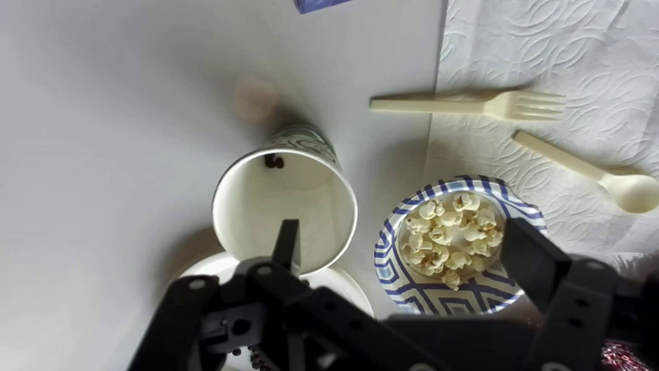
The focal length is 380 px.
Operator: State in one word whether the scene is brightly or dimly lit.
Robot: Brightly
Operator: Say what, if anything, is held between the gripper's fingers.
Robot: Nothing clearly visible
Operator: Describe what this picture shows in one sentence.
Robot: A black gripper hovers over a pale table with a paper cup, a blue-and-white patterned bowl of popcorn, a white dish, and a cream-coloured fork and spoon by a white embossed napkin.
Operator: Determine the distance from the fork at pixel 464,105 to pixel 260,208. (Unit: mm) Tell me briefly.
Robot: The actual distance between the fork at pixel 464,105 and pixel 260,208 is close to 178 mm.
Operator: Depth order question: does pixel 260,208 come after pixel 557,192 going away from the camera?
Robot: no
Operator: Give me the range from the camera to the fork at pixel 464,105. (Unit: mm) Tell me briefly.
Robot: The range from the camera to the fork at pixel 464,105 is 297 mm.
